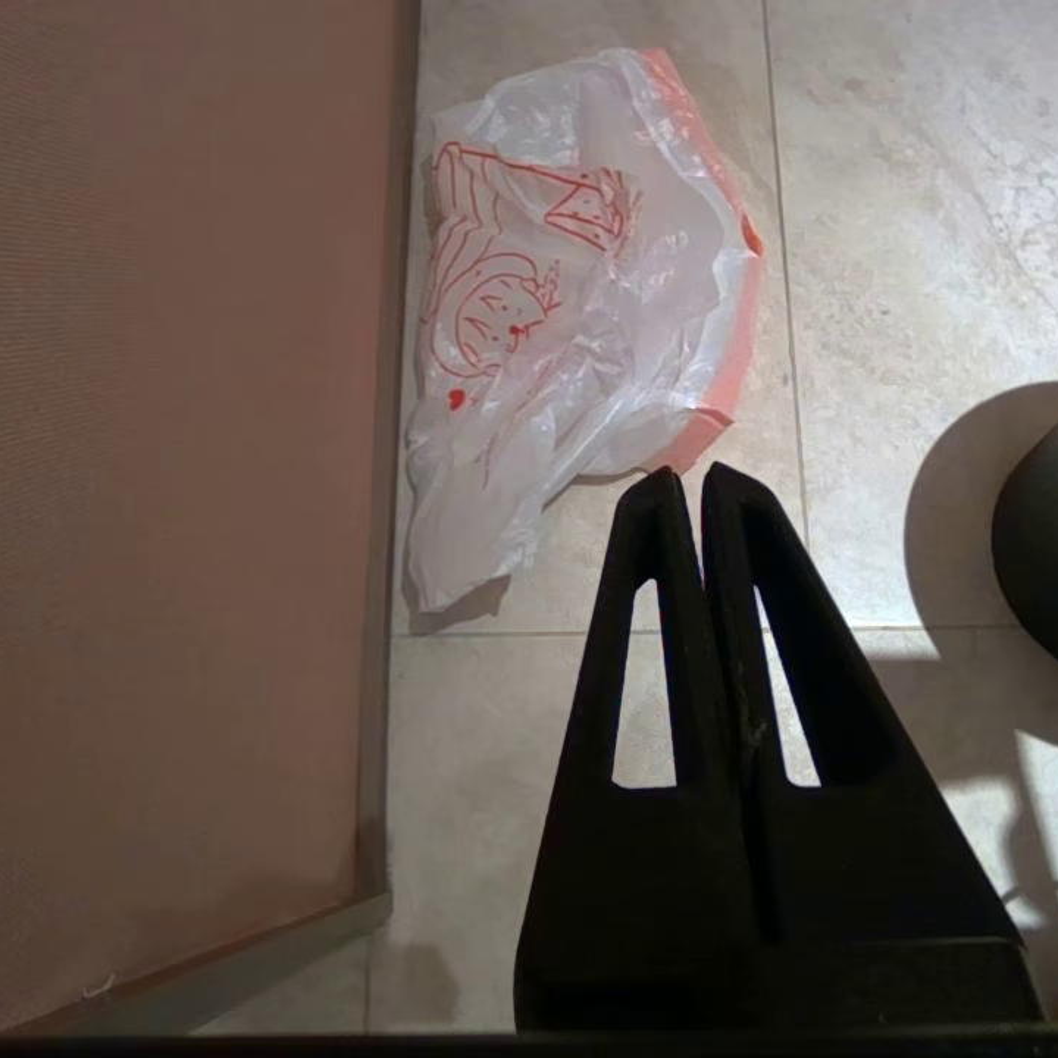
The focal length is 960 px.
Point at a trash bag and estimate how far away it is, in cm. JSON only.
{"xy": [597, 252], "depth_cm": 64.8}
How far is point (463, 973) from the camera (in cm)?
62.3
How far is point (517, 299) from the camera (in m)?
0.656
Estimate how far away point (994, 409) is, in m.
0.737
